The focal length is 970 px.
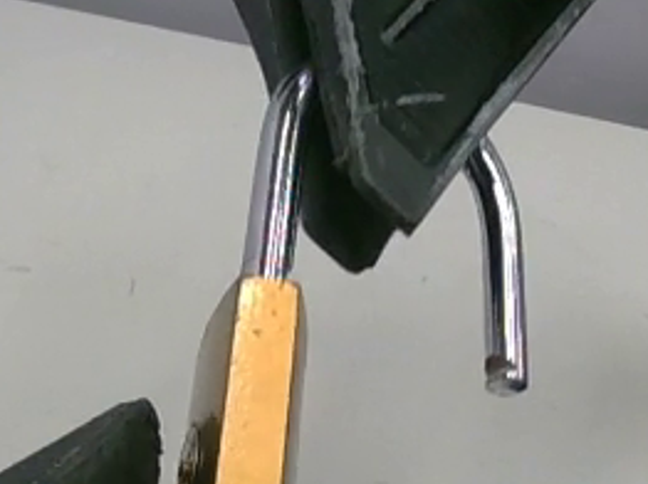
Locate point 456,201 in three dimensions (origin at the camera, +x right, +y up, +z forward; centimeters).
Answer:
(9.0, 2.7, 65.9)

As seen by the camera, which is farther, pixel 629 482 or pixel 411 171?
pixel 629 482

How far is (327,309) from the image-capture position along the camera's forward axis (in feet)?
1.889

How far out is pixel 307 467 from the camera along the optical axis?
0.490 metres

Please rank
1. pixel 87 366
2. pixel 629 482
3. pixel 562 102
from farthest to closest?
pixel 562 102
pixel 87 366
pixel 629 482

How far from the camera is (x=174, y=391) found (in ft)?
1.726

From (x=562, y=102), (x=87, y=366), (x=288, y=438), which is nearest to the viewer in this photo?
(x=288, y=438)

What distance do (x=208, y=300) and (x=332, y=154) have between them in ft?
1.384

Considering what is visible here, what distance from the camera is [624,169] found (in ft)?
2.279

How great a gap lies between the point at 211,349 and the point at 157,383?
1.325 feet

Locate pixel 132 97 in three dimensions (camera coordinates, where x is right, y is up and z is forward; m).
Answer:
(-0.138, 0.104, 0.734)

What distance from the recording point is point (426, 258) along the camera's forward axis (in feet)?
2.014

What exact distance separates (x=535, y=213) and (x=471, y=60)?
19.07 inches

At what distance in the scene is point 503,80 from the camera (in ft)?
0.592

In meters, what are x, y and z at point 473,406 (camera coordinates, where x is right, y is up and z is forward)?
(0.082, -0.090, 0.524)

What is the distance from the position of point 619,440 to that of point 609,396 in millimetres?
31

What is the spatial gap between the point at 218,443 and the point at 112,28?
2.383 ft

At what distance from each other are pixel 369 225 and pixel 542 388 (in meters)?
0.399

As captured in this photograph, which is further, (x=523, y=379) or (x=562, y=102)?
(x=562, y=102)

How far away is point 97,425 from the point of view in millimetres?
136

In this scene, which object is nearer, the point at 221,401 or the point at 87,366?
the point at 221,401

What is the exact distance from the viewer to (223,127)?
2.327 ft

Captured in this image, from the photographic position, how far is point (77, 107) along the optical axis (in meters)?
0.722
